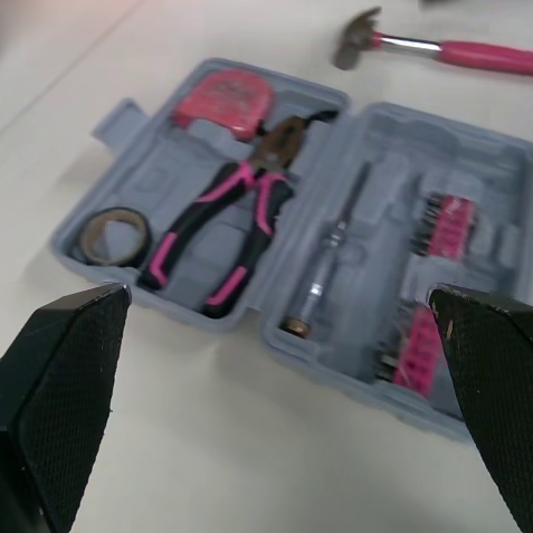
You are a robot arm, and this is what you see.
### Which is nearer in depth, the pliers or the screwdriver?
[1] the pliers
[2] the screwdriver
2

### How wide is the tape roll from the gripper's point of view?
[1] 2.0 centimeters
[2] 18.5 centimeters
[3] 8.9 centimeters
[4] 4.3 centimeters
4

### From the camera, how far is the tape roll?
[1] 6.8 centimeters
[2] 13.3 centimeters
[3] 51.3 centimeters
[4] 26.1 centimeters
4

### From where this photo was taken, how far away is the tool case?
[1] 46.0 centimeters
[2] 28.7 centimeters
2

